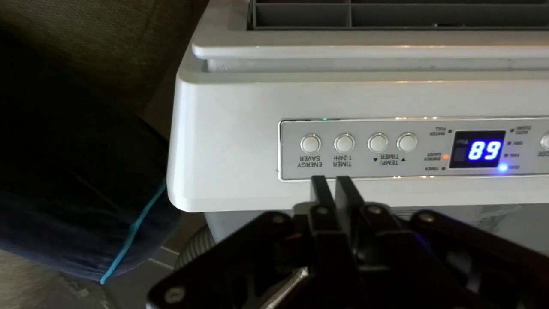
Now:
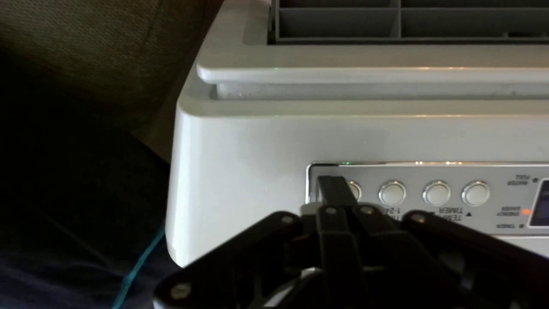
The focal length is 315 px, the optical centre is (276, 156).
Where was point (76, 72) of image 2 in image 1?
[83, 59]
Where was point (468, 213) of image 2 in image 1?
[403, 159]
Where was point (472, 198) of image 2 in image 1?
[404, 146]
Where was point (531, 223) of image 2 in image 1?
[450, 166]
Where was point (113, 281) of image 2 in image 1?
[122, 227]
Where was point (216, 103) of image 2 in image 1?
[208, 74]
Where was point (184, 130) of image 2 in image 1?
[182, 95]
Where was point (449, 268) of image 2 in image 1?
on the gripper
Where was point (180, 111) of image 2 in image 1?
[179, 80]
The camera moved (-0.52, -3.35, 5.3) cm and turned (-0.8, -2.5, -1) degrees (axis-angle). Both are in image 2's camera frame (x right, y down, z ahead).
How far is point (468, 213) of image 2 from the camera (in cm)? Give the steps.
Match in image 1: (403, 159)
Lens distortion: small
With the camera's turn undone = (403, 159) rotated by (0.8, 2.5, 1) degrees = (419, 157)
Disparity in y = 157 − 213 = -56 px
Pixels from centre = 157 − 156 = 1 px
Depth = (focal length × move down − pixels from centre × move ahead) ÷ disparity = (315 × (-3.35) − 1 × 5.3) ÷ (-56) = (-1055.25 − 5.3) ÷ (-56) = -1060.55 ÷ (-56) = 18.9 cm
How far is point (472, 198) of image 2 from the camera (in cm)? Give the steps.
Match in image 1: (404, 146)
Lens distortion: small
With the camera's turn undone = (404, 146) rotated by (0.8, 2.5, 1) degrees = (421, 144)
Disparity in y = 144 − 198 = -54 px
Pixels from centre = 144 − 156 = -12 px
Depth = (focal length × move down − pixels from centre × move ahead) ÷ disparity = (315 × (-3.35) − (-12) × 5.3) ÷ (-54) = (-1055.25 − (-63.6)) ÷ (-54) = -991.65 ÷ (-54) = 18.4 cm
